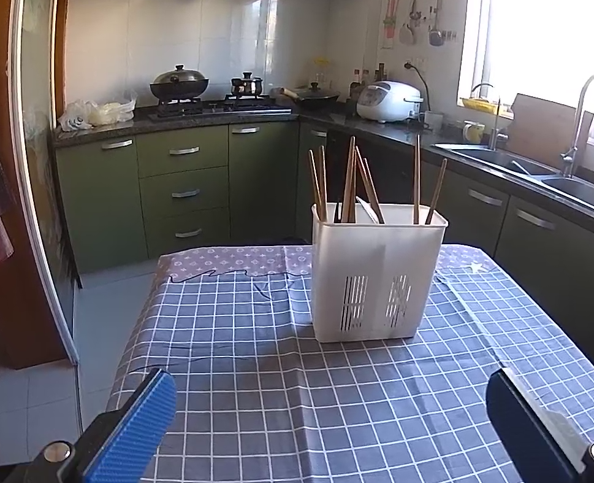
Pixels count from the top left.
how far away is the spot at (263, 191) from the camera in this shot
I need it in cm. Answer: I'd say 205.3 cm.
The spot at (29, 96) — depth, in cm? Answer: 107.8 cm.
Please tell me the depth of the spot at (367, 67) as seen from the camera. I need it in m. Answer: The spot at (367, 67) sits about 2.092 m away.
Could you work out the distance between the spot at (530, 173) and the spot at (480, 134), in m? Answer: My estimate is 0.379 m.
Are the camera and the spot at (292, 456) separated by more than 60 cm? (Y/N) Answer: N.
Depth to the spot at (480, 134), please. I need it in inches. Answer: I'd estimate 58.0 in.
